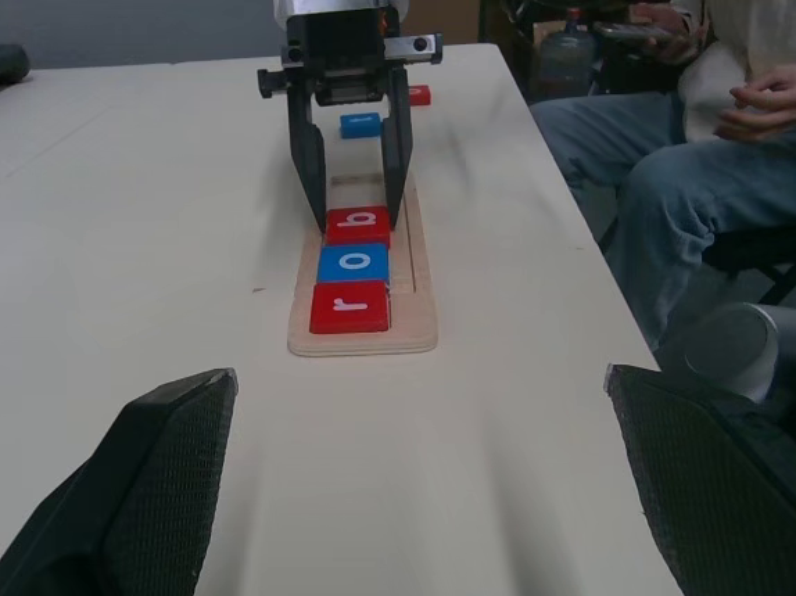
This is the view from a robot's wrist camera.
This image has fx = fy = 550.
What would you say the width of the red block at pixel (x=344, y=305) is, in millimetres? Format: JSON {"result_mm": 32}
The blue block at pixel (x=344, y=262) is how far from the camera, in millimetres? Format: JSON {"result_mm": 258}
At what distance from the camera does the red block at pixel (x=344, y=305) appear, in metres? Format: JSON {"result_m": 0.232}
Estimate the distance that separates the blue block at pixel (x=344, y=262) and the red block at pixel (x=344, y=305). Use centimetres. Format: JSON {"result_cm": 3.4}
